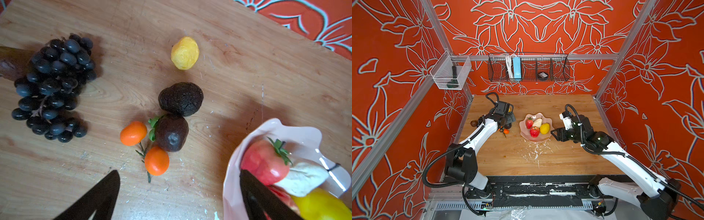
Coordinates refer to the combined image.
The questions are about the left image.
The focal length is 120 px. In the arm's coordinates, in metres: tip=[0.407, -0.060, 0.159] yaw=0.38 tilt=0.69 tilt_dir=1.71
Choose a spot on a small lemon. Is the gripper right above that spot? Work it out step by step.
Small lemon: at (185, 52)
Going straight down, the gripper lands at: (163, 153)
Error right in the picture ≈ 0.033 m
Error up in the picture ≈ 0.164 m
Picture right, in the arm's axes = (cos(yaw), sin(yaw)) = (cos(0.38), sin(0.38)) = (0.929, 0.371)
Picture up, in the arm's axes = (-sin(yaw), cos(yaw)) = (-0.371, 0.929)
Move = error right · picture right + error up · picture up = 0.033 · (0.929, 0.371) + 0.164 · (-0.371, 0.929) = (-0.030, 0.165) m
Target = tip + move = (0.407, -0.060) + (-0.030, 0.165) = (0.377, 0.105) m
Length of the move = √((-0.030)² + 0.165²) = 0.168 m
Lined up (within 0.02 m)? 0.168 ≥ 0.02, so no
